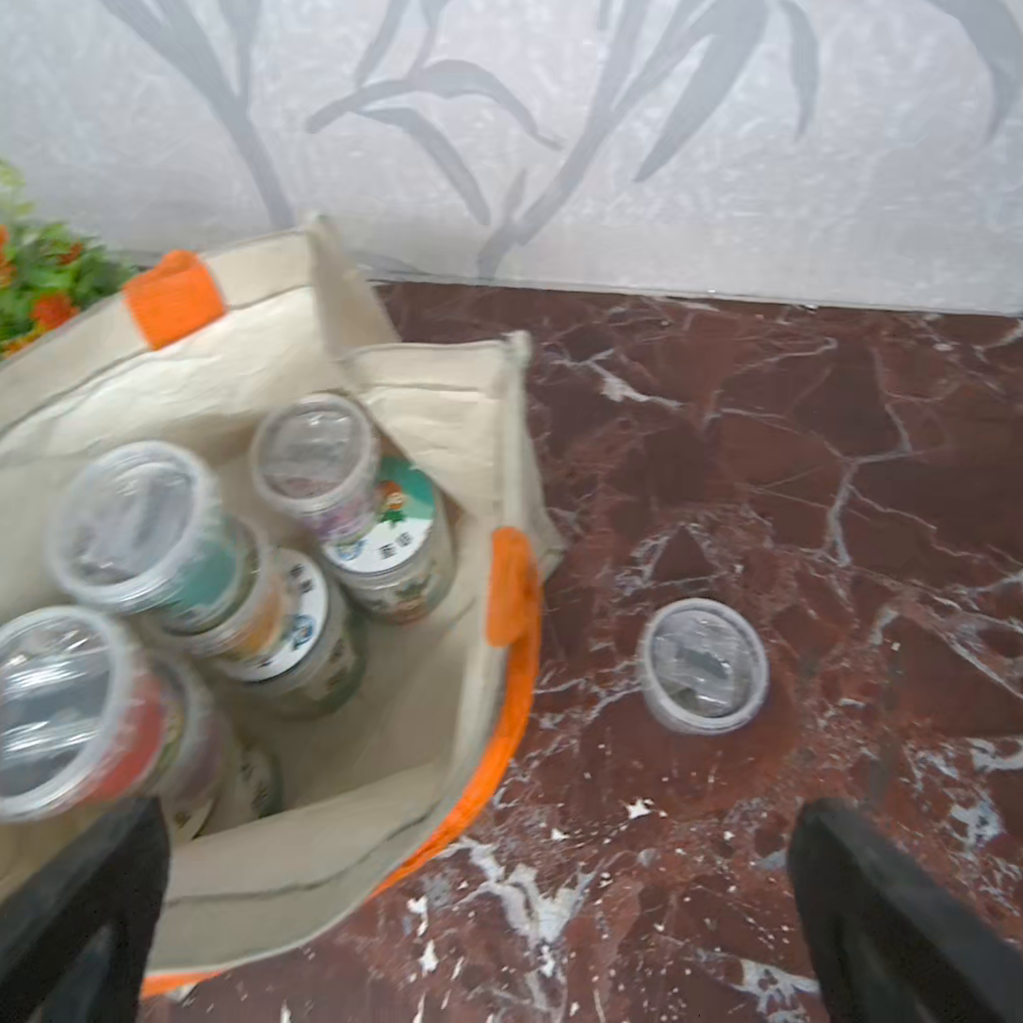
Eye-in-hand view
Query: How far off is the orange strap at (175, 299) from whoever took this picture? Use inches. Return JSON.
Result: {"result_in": 11.3}
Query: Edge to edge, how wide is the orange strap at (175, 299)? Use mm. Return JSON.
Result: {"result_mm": 40}
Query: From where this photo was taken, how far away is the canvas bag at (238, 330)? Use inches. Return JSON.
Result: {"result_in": 12.0}
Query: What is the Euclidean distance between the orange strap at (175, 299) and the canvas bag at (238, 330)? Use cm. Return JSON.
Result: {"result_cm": 3.0}
